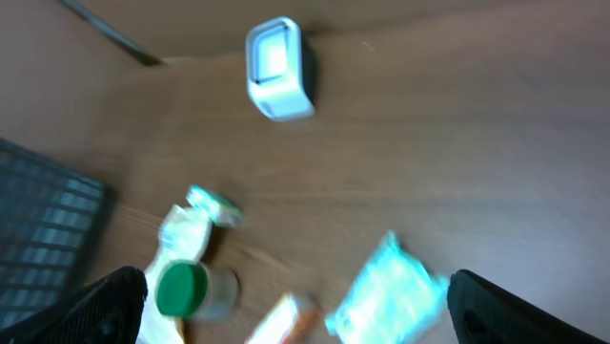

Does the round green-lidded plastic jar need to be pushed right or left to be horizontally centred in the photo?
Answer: right
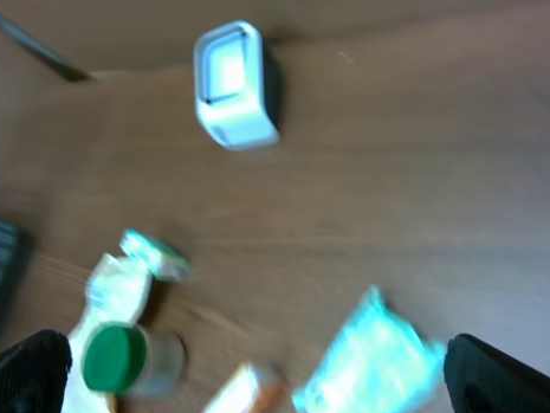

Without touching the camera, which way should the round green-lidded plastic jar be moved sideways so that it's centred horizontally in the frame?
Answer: right
